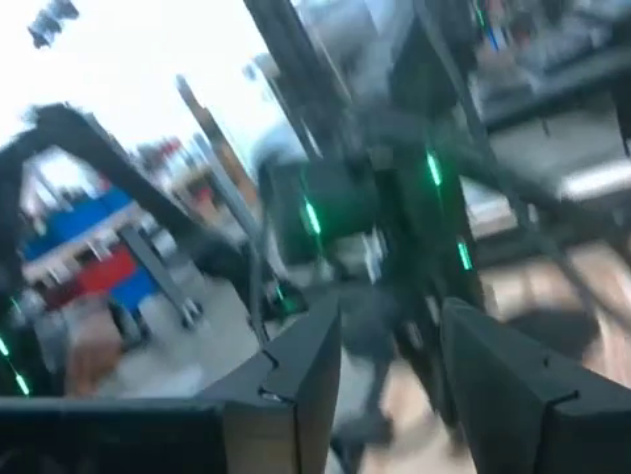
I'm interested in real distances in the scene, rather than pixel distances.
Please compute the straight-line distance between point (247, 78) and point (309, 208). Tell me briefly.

Best guess: 428.7 centimetres.

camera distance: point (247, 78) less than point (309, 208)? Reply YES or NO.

NO

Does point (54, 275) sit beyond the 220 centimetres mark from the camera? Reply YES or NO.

YES

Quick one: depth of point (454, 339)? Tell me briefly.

The camera is 9.3 centimetres from point (454, 339).

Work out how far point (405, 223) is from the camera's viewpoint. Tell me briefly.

About 27.1 centimetres from the camera.

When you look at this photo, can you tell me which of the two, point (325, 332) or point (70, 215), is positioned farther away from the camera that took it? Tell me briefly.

Point (70, 215), it's more distant.

